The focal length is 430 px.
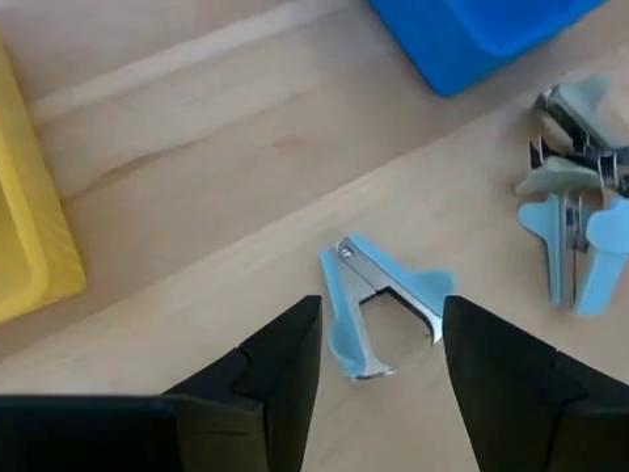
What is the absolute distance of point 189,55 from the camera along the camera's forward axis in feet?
0.645

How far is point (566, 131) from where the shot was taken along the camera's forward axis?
0.620ft

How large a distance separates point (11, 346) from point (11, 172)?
0.261ft

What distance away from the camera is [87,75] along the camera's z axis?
0.190 metres

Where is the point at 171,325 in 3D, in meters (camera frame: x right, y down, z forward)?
(-0.056, 0.035, 0.170)

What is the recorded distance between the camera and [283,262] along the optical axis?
0.179 m

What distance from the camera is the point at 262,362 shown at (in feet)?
0.226

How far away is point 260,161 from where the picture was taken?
0.188 m

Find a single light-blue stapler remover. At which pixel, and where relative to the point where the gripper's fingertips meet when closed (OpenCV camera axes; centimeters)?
(353, 289), offset (-0.2, 0.0, 5.6)

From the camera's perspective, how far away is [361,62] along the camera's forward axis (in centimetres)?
20.3

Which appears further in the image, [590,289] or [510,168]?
[510,168]

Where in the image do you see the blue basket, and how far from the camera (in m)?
[482,37], 0.144 m

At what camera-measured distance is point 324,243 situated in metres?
0.183

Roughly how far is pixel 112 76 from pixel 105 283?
91 millimetres

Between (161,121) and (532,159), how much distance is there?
6.34 inches

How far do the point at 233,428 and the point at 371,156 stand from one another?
16.1 cm

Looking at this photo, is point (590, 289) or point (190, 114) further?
point (190, 114)

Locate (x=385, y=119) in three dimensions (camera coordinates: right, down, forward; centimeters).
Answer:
(3.4, -5.4, 19.8)
